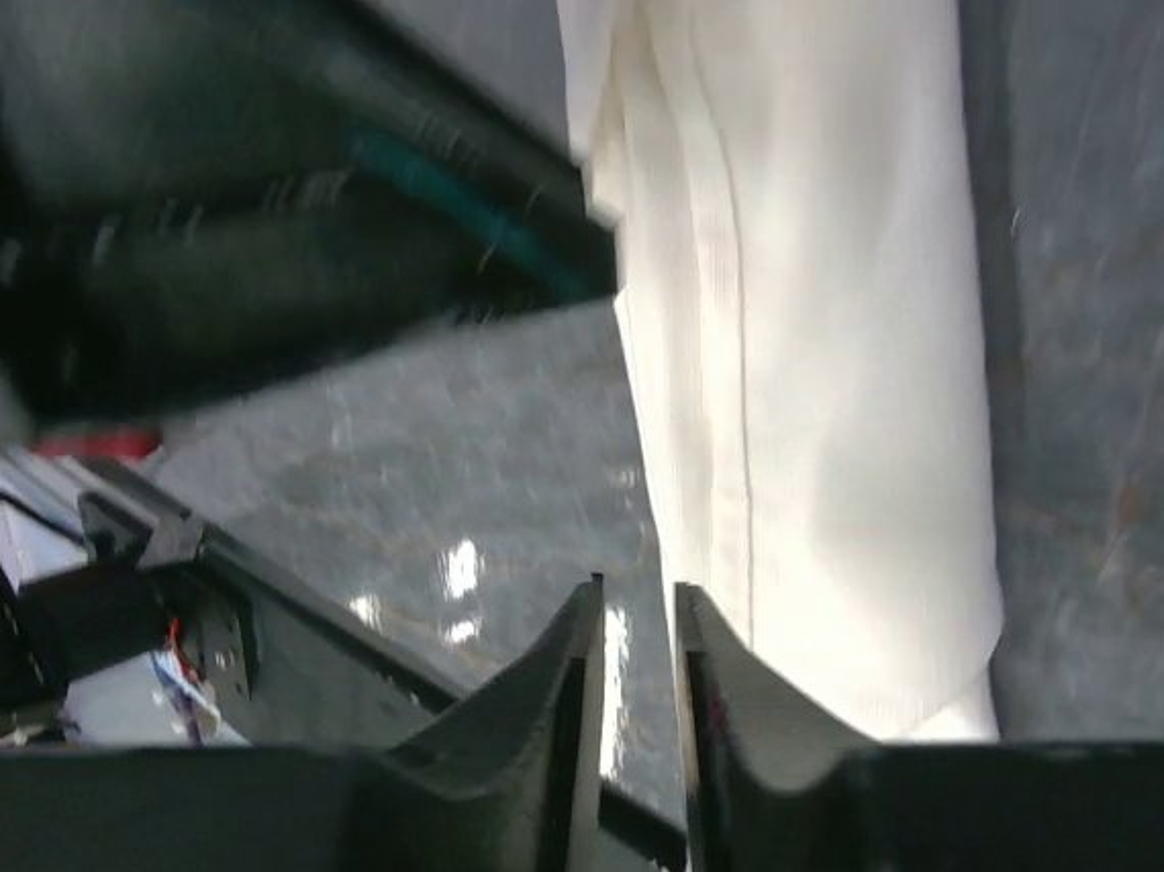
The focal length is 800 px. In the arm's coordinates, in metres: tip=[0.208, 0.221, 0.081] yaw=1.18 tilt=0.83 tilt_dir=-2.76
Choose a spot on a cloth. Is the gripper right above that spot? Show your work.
Cloth: at (768, 141)
Spot straight below the gripper: (803, 507)
Error right in the picture ~ -0.013 m
Error up in the picture ~ 0.086 m
Picture right, in the arm's axes = (cos(yaw), sin(yaw)) = (cos(1.18), sin(1.18)) = (0.381, 0.925)
Picture up, in the arm's axes = (-sin(yaw), cos(yaw)) = (-0.925, 0.381)
Move = error right * picture right + error up * picture up = -0.013 * (0.381, 0.925) + 0.086 * (-0.925, 0.381) = (-0.085, 0.021) m
Target = tip + move = (0.208, 0.221) + (-0.085, 0.021) = (0.123, 0.242) m
Length of the move = sqrt((-0.085)**2 + 0.021**2) = 0.088 m
Lined up (within 0.02 m)? 0.088 >= 0.02, so no
